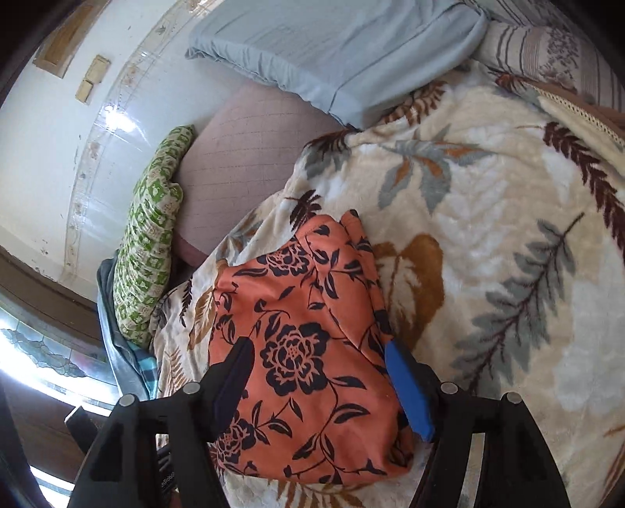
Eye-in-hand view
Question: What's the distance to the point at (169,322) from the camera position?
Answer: approx. 21.4 inches

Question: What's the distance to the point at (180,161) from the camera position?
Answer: approx. 19.2 inches

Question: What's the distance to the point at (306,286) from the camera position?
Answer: approx. 9.2 inches

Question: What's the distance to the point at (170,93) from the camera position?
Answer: approx. 18.2 inches

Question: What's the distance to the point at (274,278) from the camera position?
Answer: approx. 10.8 inches

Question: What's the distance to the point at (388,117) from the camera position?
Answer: approx. 11.1 inches

